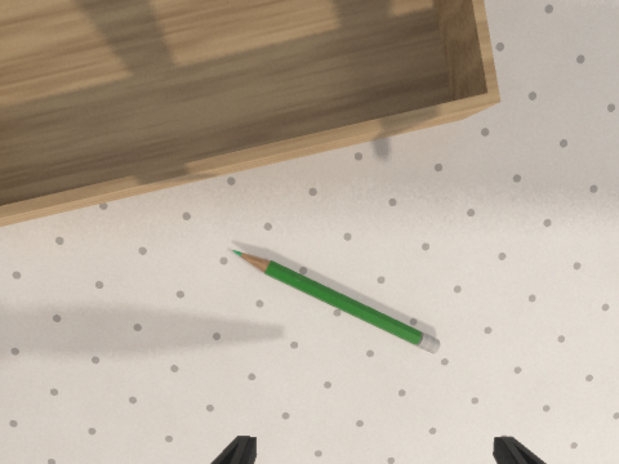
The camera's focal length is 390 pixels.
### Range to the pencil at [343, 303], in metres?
around 0.180 metres

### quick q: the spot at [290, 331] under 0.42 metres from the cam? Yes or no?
yes

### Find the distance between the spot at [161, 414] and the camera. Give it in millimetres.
around 201 millimetres

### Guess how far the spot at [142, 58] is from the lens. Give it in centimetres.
around 17.6 centimetres

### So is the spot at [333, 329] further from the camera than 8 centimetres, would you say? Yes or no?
yes

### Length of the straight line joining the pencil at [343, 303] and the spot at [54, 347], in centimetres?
around 14.1 centimetres

